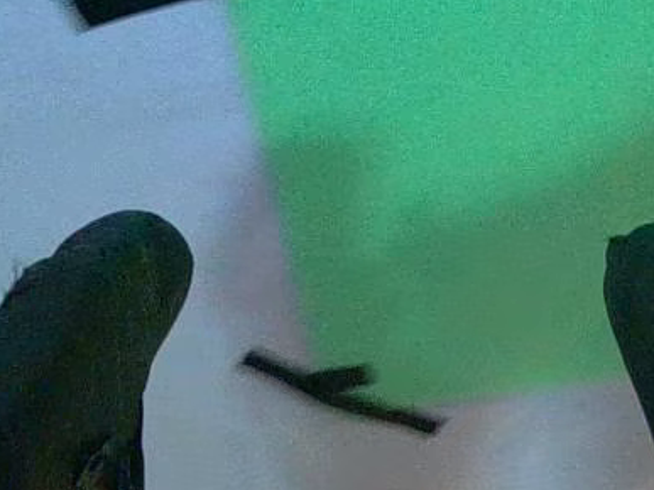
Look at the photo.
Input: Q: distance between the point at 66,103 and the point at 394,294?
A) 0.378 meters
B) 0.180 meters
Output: B
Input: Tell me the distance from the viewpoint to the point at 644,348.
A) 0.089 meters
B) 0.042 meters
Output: A
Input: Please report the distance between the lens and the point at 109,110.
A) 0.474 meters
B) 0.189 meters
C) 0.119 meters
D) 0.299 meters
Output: D
